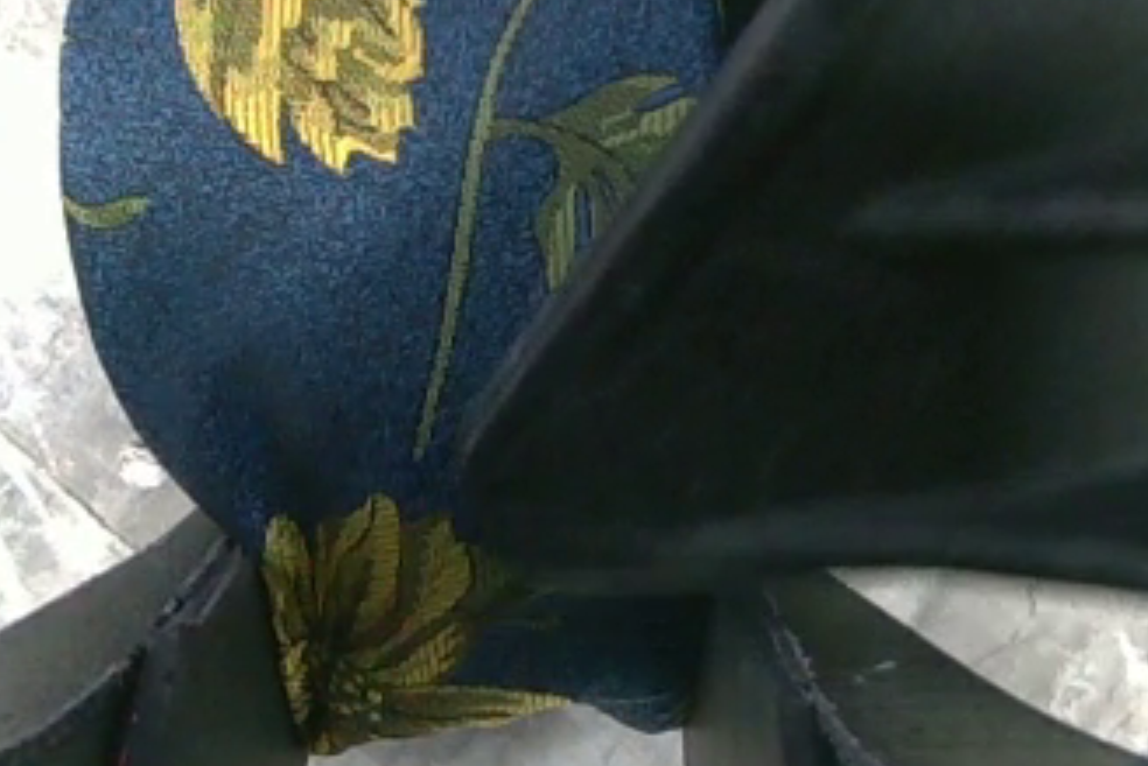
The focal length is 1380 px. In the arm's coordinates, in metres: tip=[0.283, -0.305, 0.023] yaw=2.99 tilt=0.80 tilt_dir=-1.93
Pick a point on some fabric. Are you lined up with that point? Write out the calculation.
Fabric: at (351, 124)
Where the gripper would land if lowered straight down: (492, 458)
Error right in the image ≈ -0.019 m
Error up in the image ≈ 0.036 m
Image right, in the arm's axes = (cos(yaw), sin(yaw)) = (cos(2.99), sin(2.99)) = (-0.989, 0.151)
Image up, in the arm's axes = (-sin(yaw), cos(yaw)) = (-0.151, -0.989)
Move = error right × image right + error up × image up = -0.019 × (-0.989, 0.151) + 0.036 × (-0.151, -0.989) = (0.013, -0.038) m
Goal = tip + move = (0.283, -0.305) + (0.013, -0.038) = (0.296, -0.343) m
Length of the move = √(0.013² + (-0.038)²) = 0.040 m
Lined up (within 0.02 m)? 0.040 ≥ 0.02, so no
